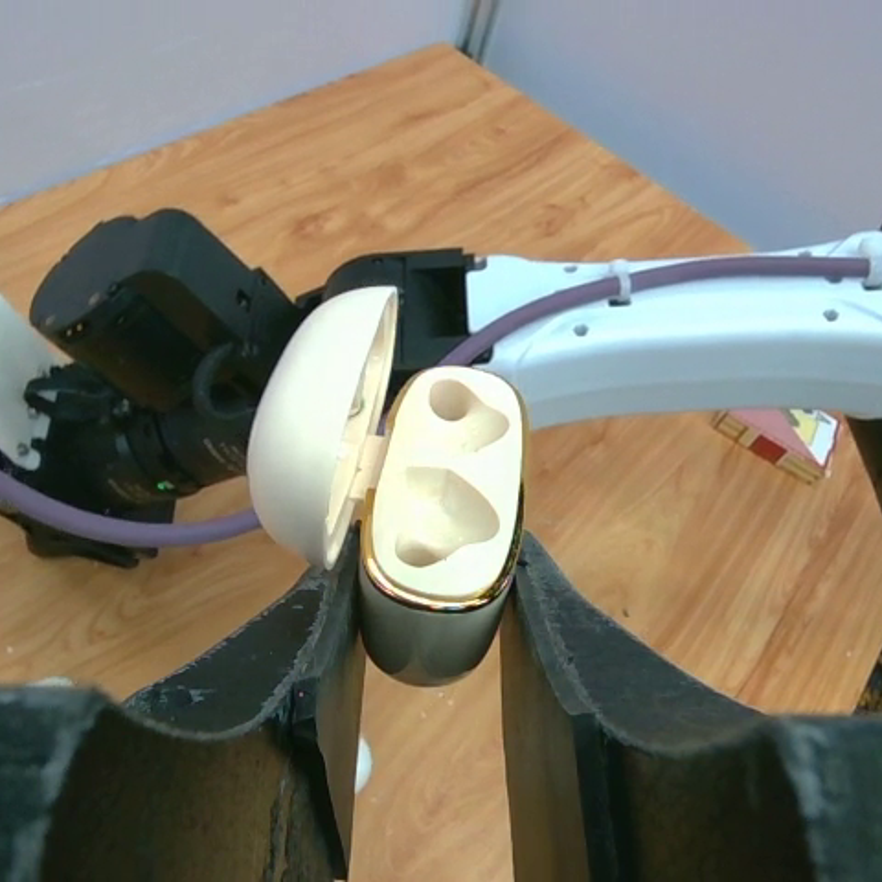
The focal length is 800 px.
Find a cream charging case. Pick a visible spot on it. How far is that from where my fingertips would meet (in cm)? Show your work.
Where the fingertips would meet: at (436, 541), depth ≈ 14.9 cm
Cream charging case: at (416, 476), depth ≈ 11.7 cm
Forward = object depth - fingertip depth = 11.7 - 14.9 = -3.2 cm
Right of the fingertips ≈ -0.3 cm
Down from the fingertips ≈ -1.3 cm
Total distance = √(forward² + right² + down²) = √((-3.2)² + (-0.3)² + (-1.3)²) = 3.5 cm
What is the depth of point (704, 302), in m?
0.303
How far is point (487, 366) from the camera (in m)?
0.296
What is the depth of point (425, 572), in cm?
10.6
